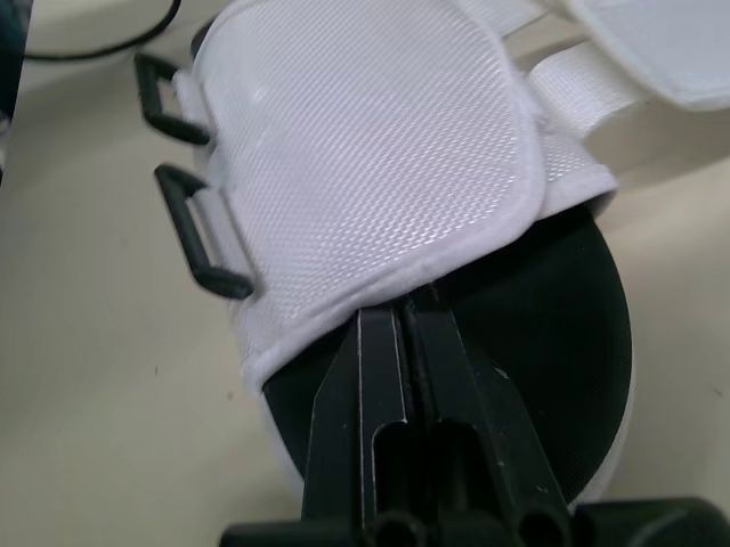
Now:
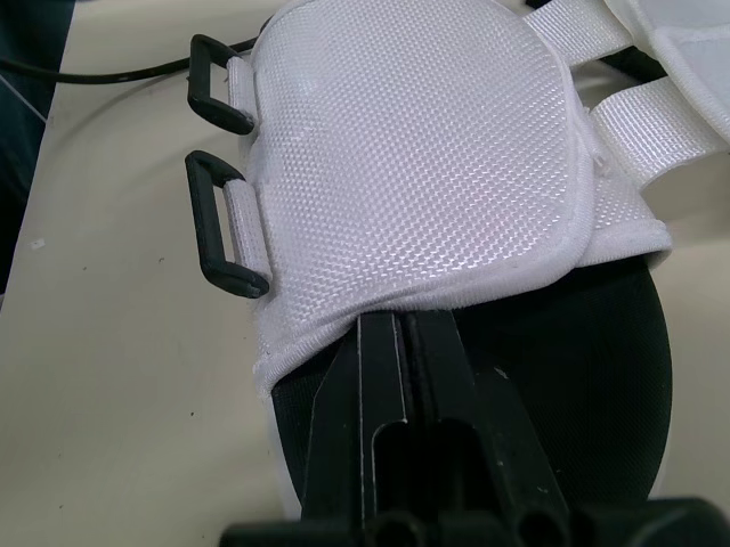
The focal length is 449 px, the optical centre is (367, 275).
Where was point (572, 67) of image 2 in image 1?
[502, 38]
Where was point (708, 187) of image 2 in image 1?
[630, 140]
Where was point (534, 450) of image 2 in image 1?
on the gripper
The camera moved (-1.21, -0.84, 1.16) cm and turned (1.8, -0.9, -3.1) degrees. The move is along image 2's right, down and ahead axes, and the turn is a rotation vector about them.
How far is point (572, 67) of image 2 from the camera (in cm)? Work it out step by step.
In image 1: (502, 38)
Lens distortion: small
With the camera's turn undone = (502, 38) rotated by (-1.8, 0.9, 3.1) degrees = (520, 62)
Disparity in x = 520 - 572 = -52 px
Pixels from centre = 520 - 367 = 153 px
Depth = (focal length · move right - pixels from centre · move ahead) / disparity = (449 · (-1.21) - 153 · 1.16) / (-52) = (-543.29 - 177.48) / (-52) = -720.77 / (-52) = 13.9 cm
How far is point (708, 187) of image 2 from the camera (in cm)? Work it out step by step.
In image 1: (630, 140)
Lens distortion: small
With the camera's turn undone = (630, 140) rotated by (-1.8, 0.9, 3.1) degrees = (644, 169)
Disparity in x = 644 - 708 = -64 px
Pixels from centre = 644 - 367 = 277 px
Depth = (focal length · move right - pixels from centre · move ahead) / disparity = (449 · (-1.21) - 277 · 1.16) / (-64) = (-543.29 - 321.32) / (-64) = -864.61 / (-64) = 13.5 cm
